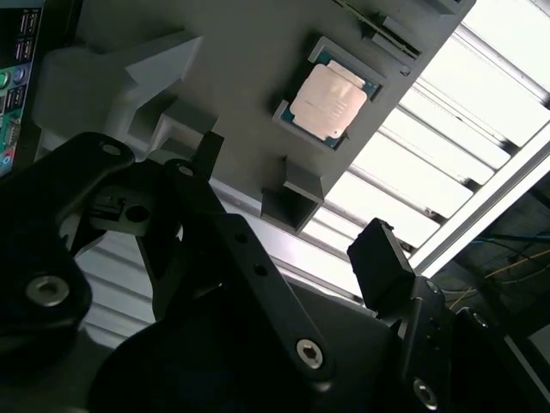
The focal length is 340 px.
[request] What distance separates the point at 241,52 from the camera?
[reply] about 23.3cm
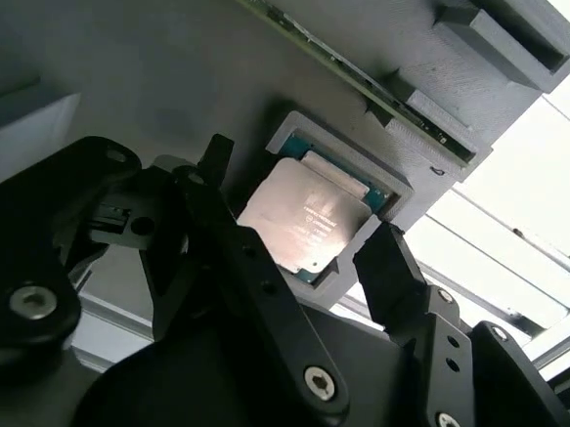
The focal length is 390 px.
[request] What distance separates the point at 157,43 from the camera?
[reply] about 13.3cm
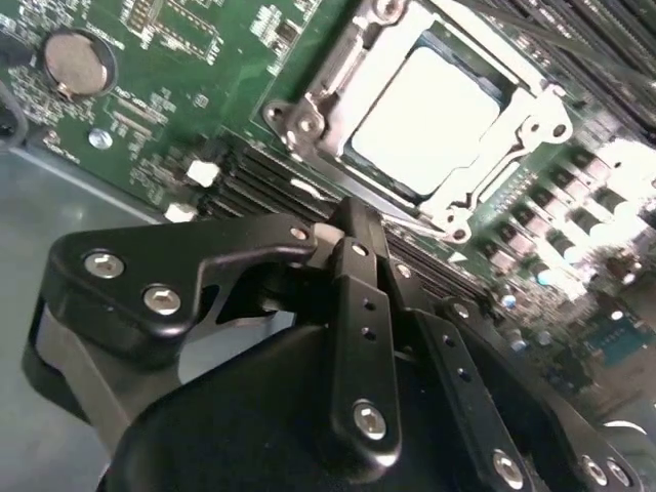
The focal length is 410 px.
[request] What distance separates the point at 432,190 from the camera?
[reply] about 16.4cm
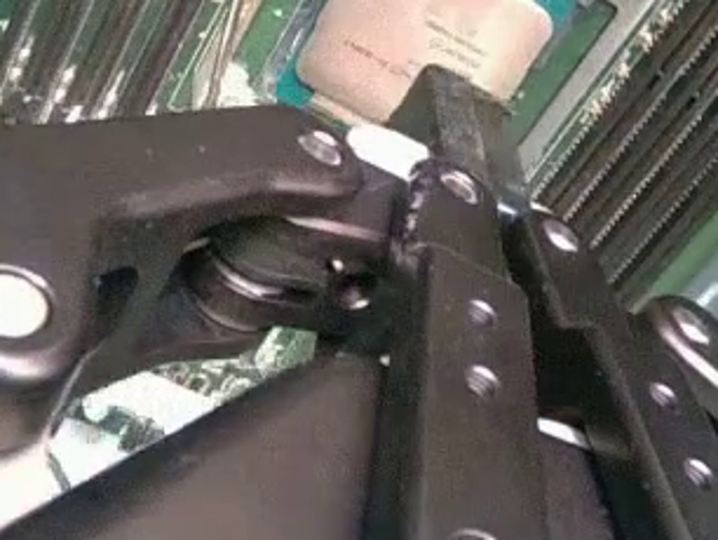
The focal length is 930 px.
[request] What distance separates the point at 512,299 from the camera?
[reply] about 9.8cm
